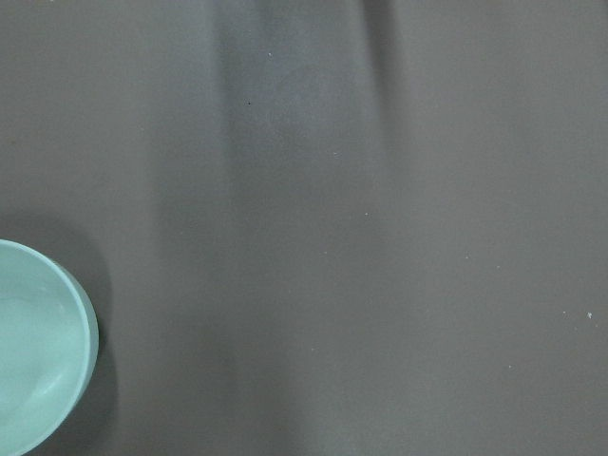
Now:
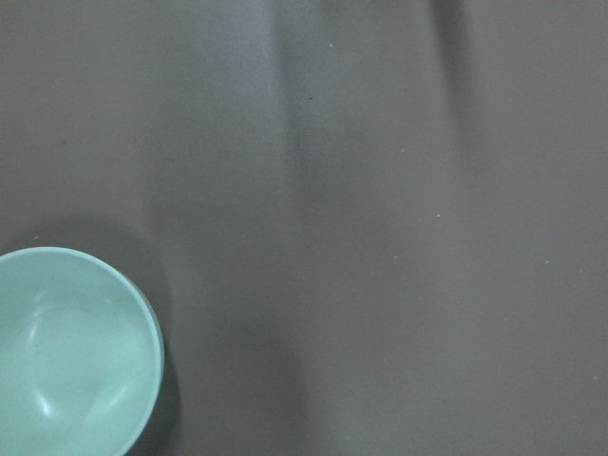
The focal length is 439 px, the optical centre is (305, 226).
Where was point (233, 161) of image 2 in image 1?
[174, 161]
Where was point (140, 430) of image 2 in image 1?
[67, 411]
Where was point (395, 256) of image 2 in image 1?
[325, 253]
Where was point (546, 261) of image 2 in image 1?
[468, 258]
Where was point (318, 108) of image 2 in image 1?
[256, 112]
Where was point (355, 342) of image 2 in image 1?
[285, 333]
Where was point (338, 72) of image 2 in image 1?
[276, 79]
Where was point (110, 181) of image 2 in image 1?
[57, 179]
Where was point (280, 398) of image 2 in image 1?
[212, 386]
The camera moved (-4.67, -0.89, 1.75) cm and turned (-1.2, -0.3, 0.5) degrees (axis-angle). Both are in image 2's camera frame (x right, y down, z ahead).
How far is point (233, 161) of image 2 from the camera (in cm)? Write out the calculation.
Same point in image 1: (174, 161)
Lens distortion: small
Corrected for the turn = (174, 161) rotated by (1.2, 0.3, -0.5) degrees = (175, 153)
Disparity in x = 175 - 233 = -58 px
Pixels from centre = 175 - 305 = -130 px
Depth = (focal length * move right - pixels from centre * move ahead) / disparity = (439 * (-4.67) - (-130) * 1.75) / (-58) = (-2050.13 - (-227.5)) / (-58) = -1822.63 / (-58) = 31.4 cm
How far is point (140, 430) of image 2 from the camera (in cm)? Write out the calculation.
Same point in image 1: (67, 411)
Lens distortion: small
Corrected for the turn = (67, 411) rotated by (1.2, 0.3, -0.5) degrees = (74, 402)
Disparity in x = 74 - 140 = -66 px
Pixels from centre = 74 - 305 = -231 px
Depth = (focal length * move right - pixels from centre * move ahead) / disparity = (439 * (-4.67) - (-231) * 1.75) / (-66) = (-2050.13 - (-404.25)) / (-66) = -1645.88 / (-66) = 24.9 cm
